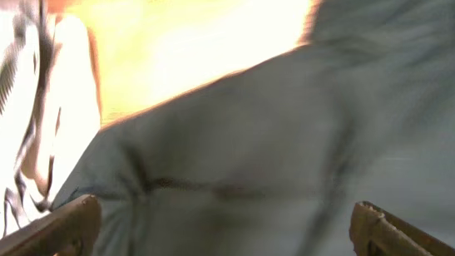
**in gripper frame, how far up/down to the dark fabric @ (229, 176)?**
down: 10.0 cm

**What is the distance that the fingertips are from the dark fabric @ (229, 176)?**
17.5 cm

